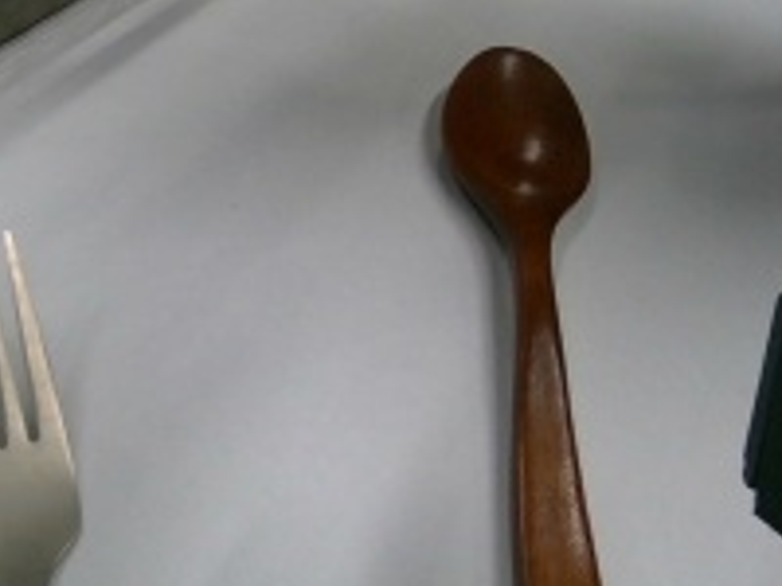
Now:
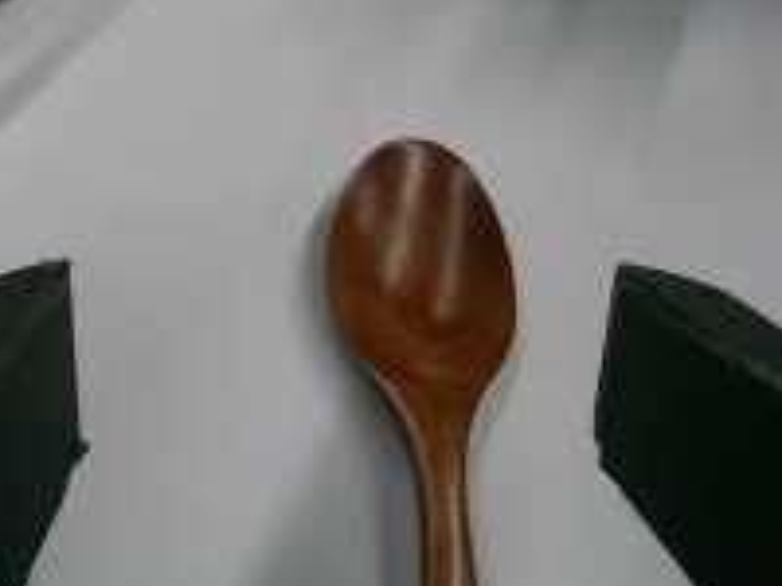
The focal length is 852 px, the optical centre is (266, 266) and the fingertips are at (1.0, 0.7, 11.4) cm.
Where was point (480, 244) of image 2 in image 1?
[562, 116]
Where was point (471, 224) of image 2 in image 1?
[554, 103]
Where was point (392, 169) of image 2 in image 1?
[493, 67]
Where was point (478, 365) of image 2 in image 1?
[560, 190]
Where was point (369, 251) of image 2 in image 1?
[475, 114]
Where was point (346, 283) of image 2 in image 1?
[457, 134]
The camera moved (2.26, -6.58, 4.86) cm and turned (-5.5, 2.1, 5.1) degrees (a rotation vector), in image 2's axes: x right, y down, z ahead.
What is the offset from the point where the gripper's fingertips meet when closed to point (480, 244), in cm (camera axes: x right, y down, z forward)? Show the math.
Match in image 1: (562, 116)
Lens distortion: small
With the camera's turn undone = (562, 116) rotated by (5.5, -2.1, -5.1) degrees = (516, 7)
Disparity in y = 7 - 244 = -237 px
Pixels from centre = 7 - 266 = -259 px
Depth = (focal length × move down - pixels from centre × move ahead) / disparity = (852 × (-6.58) - (-259) × 4.86) / (-237) = (-5606.16 - (-1258.74)) / (-237) = -4347.42 / (-237) = 18.3 cm
Right of the camera = (x - centre x) × depth / focal length = (480 - 266) × 18.3 / 852 = 4.6 cm
Down from the camera = (y - centre y) × depth / focal length = (244 - 266) × 18.3 / 852 = -0.5 cm
From the fingertips = (right, down, depth) - fingertips = (4.6, -0.5, 18.3) - (1.0, 0.7, 11.4) = (3.6, -1.2, 6.9) cm
Would the fingertips close on that exact spot? no
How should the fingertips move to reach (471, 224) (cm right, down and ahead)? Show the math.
Match in image 1: (554, 103)
Lens distortion: small
With the camera's turn undone = (554, 103) rotated by (5.5, -2.1, -5.1) degrees = (507, -5)
Disparity in y = -5 - 224 = -229 px
Pixels from centre = -5 - 266 = -271 px
Depth = (focal length × move down - pixels from centre × move ahead) / disparity = (852 × (-6.58) - (-271) × 4.86) / (-229) = (-5606.16 - (-1317.06)) / (-229) = -4289.1 / (-229) = 18.7 cm
Right of the camera = (x - centre x) × depth / focal length = (471 - 266) × 18.7 / 852 = 4.5 cm
Down from the camera = (y - centre y) × depth / focal length = (224 - 266) × 18.7 / 852 = -0.9 cm
From the fingertips = (right, down, depth) - fingertips = (4.5, -0.9, 18.7) - (1.0, 0.7, 11.4) = (3.5, -1.6, 7.3) cm
Would the fingertips close on that exact spot? no
